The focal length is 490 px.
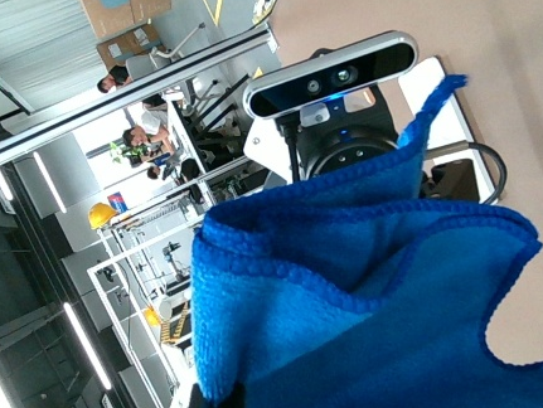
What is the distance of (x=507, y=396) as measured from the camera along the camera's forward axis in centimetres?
17.4

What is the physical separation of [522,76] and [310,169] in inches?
17.08

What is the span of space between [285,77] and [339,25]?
0.739m

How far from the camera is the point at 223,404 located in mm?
139

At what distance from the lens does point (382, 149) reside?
30.1cm

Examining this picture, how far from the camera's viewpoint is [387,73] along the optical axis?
0.972 feet

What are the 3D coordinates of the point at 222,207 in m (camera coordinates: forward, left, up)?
(0.145, 0.015, -0.001)

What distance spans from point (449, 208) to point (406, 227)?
16 millimetres

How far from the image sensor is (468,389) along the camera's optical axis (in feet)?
0.573

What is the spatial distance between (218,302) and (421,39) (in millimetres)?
727

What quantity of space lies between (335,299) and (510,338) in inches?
34.61

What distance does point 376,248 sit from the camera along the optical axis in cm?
15.8

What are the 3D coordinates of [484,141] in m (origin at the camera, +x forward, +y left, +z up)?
(0.731, -0.311, 0.090)

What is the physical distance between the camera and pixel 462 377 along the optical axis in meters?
0.177

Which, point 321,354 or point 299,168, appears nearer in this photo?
point 321,354

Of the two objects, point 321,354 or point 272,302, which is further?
point 321,354

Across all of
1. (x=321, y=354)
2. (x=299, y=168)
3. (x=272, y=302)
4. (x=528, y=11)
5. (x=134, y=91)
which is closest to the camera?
(x=272, y=302)

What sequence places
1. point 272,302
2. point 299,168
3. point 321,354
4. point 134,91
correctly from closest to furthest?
point 272,302 → point 321,354 → point 299,168 → point 134,91

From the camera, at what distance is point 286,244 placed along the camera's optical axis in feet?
0.492

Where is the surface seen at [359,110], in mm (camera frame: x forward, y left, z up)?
(308, -54, 58)

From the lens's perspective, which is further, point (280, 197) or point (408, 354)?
point (408, 354)

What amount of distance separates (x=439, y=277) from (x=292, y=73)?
16.5 centimetres

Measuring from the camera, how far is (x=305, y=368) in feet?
0.519
